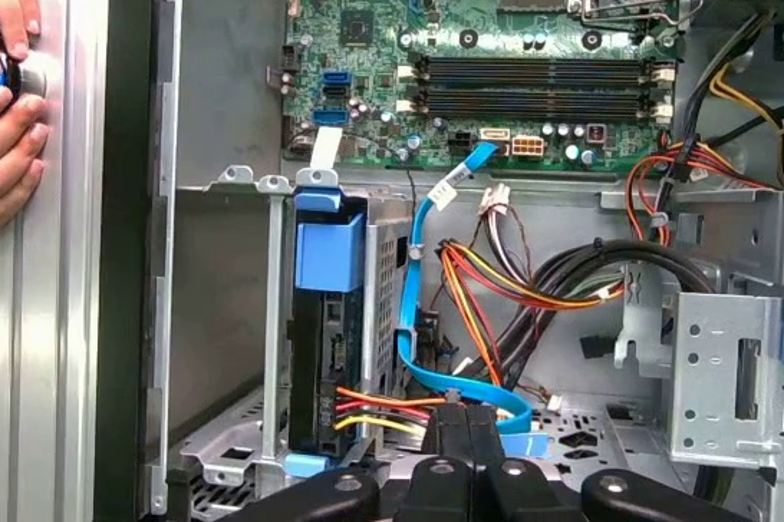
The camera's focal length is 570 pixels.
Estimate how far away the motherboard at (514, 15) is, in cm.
35.2
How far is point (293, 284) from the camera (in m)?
0.23
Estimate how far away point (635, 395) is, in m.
0.36
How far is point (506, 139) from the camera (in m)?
0.34
